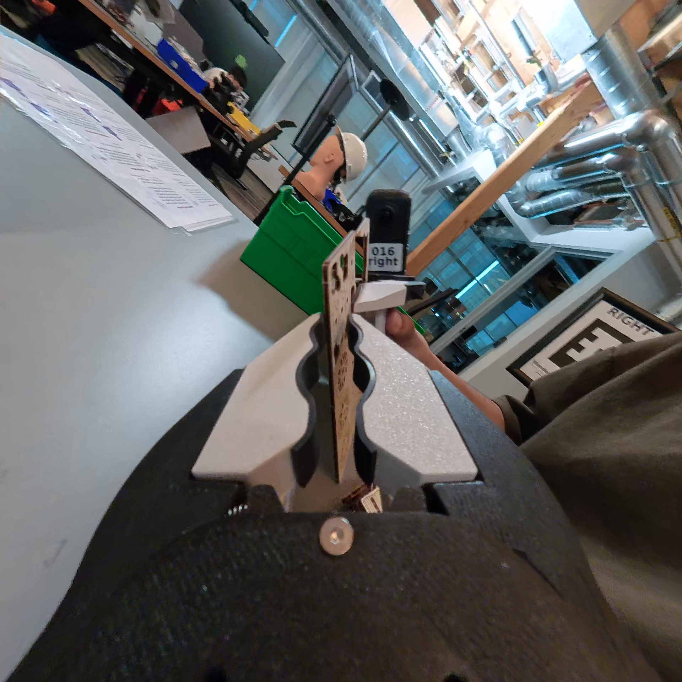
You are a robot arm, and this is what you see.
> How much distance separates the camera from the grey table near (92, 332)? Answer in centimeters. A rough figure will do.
About 15 cm.
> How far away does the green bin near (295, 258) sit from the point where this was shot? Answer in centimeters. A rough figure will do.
About 38 cm.
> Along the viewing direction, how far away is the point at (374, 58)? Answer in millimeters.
About 4203 mm.
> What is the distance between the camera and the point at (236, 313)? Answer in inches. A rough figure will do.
About 11 in.
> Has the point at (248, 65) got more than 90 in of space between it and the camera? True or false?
True.
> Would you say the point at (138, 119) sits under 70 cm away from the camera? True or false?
True.
